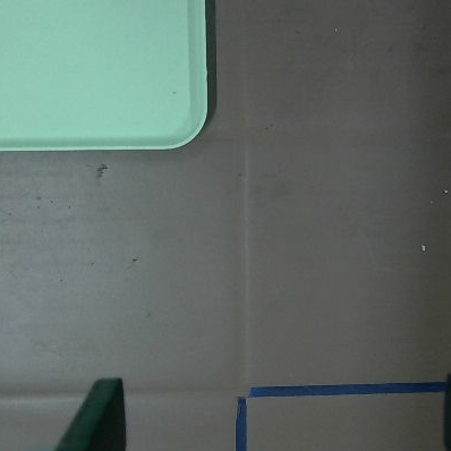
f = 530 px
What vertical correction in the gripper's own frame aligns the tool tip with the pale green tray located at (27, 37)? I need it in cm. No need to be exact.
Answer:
16 centimetres up
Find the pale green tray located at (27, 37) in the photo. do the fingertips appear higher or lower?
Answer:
lower
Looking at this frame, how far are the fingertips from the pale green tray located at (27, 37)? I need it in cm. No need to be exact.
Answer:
36 centimetres
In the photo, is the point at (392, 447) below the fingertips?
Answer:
yes
